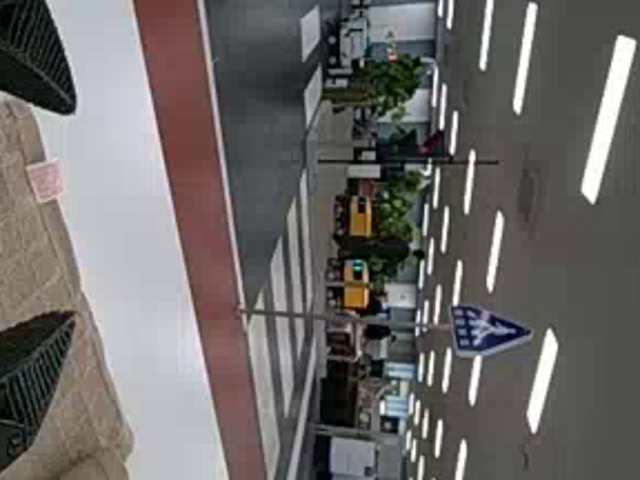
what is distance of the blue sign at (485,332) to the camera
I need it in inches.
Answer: The camera is 124.6 inches from the blue sign at (485,332).
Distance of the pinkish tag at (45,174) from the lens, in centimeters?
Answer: It's 31.4 centimeters away.
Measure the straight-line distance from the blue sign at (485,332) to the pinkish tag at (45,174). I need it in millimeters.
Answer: It's about 3399 millimeters.
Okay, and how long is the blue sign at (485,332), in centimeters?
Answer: That's around 47.6 centimeters.
